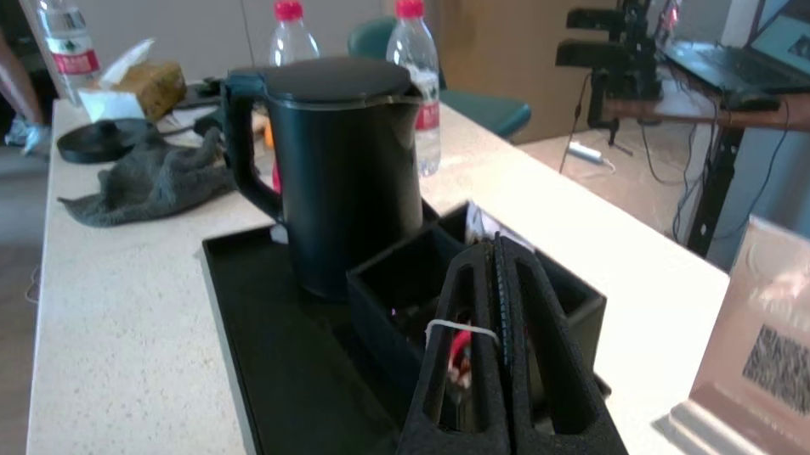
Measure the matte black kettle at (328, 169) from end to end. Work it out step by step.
Physical span ≈ 21.6 cm
Opposite edges: (317, 58), (341, 301)
Apparent span = √((341 − 317)² + (301 − 58)²) = 244 px
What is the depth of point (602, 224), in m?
0.61
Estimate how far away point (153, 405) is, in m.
0.41
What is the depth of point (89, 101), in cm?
84.5
